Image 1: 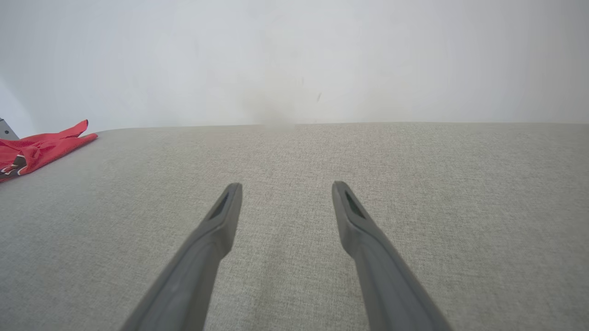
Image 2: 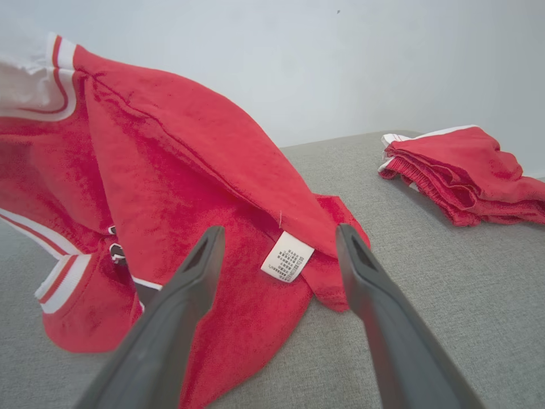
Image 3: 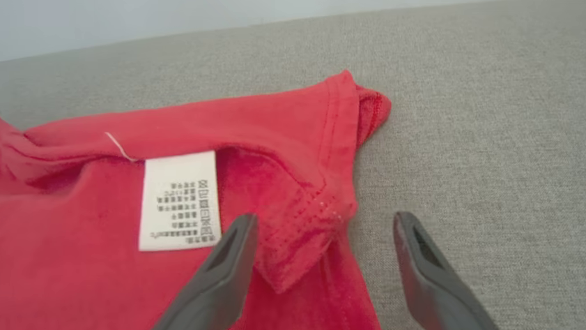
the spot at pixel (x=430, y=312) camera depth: 7.4 cm
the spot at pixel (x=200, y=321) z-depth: 7.3 cm
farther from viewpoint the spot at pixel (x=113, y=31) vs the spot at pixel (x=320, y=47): The spot at pixel (x=113, y=31)
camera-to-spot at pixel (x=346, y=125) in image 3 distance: 18.8 cm
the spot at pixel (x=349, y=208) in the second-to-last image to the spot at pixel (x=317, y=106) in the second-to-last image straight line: 39.6 cm
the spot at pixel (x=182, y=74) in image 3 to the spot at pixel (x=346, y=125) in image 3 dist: 18.4 cm
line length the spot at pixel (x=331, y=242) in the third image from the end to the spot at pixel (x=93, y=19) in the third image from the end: 76.4 cm
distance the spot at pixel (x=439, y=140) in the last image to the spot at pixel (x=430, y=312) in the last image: 14.4 cm
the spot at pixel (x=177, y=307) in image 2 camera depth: 7.5 cm
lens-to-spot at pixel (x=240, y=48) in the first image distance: 46.6 cm
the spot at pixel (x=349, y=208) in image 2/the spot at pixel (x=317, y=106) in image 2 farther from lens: The spot at pixel (x=317, y=106) in image 2
